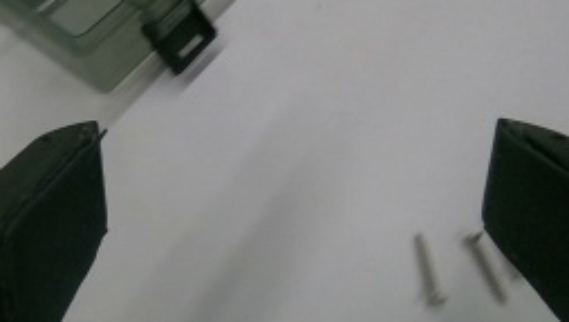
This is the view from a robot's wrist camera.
[INFO] sensor-to-screws at (x=428, y=271) distance (meters): 0.176
[INFO] camera range to the spot at pixel (x=227, y=57) (meters): 0.211
[INFO] dist the spot at pixel (x=227, y=57) to the screws at (x=428, y=271) (meters): 0.118
[INFO] true distance the spot at pixel (x=511, y=88) to the spot at pixel (x=516, y=273) (meters): 0.080
[INFO] estimated 3D distance, the spot at pixel (x=178, y=99) to the spot at pixel (x=518, y=12) (meters): 0.164
[INFO] the spot at pixel (x=178, y=99) depth value (meters): 0.200
[INFO] depth order the spot at pixel (x=516, y=273) vs the spot at pixel (x=518, y=12) - farther: spot at pixel (x=518, y=12)
[INFO] depth order the spot at pixel (x=567, y=307) vs the spot at pixel (x=155, y=95) - farther: spot at pixel (x=155, y=95)
